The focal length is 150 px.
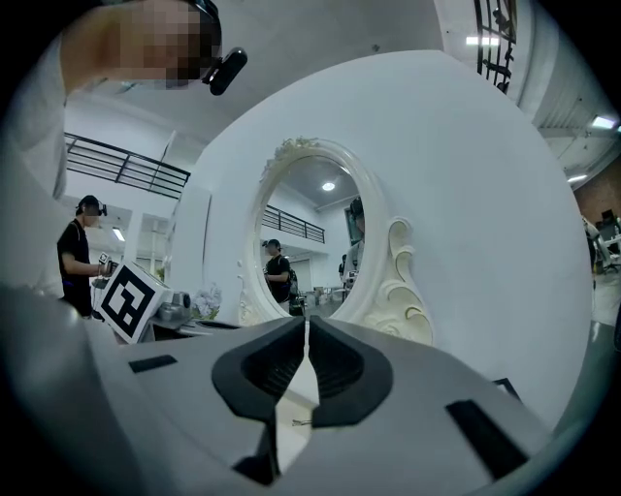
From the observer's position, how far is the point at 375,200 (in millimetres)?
307

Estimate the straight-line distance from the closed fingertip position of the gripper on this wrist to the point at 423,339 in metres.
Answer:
0.278

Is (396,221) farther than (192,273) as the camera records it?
No

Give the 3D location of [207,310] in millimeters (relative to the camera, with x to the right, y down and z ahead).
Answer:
(-412, 253, 475)

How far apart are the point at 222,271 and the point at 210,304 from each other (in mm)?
303

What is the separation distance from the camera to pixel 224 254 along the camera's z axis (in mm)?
778

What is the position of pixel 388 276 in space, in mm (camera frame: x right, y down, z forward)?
(156, 62, 277)

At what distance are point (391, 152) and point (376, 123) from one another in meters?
0.133

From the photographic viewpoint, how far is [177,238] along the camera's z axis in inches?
34.14

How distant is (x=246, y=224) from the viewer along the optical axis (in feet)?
1.964

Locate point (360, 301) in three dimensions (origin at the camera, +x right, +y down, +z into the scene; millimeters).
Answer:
(102, 118, 292)

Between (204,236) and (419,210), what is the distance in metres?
1.357

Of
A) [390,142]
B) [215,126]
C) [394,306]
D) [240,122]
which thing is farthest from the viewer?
[215,126]

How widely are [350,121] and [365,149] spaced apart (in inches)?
6.16

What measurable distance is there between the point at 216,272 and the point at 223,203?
0.469 metres

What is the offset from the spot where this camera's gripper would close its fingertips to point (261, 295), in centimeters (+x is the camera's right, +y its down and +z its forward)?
(-17.7, 12.8, 39.3)

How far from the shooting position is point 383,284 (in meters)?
0.277

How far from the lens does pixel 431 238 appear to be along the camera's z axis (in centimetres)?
25.0

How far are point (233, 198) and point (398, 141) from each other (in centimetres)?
88.0

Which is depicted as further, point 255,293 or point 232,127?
point 232,127

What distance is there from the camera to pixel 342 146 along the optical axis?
1.226 feet

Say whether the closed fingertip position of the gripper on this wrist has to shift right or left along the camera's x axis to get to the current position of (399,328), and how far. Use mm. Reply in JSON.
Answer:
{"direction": "right", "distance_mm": 175}

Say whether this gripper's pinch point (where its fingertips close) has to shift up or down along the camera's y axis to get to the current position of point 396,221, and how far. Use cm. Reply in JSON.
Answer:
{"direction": "up", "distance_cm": 10.3}

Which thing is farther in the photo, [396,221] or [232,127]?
[232,127]

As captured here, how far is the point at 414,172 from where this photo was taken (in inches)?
10.95

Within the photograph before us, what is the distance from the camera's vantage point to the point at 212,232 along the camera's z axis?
37.20 inches

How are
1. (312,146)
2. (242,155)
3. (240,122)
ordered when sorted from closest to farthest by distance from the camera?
1. (312,146)
2. (242,155)
3. (240,122)
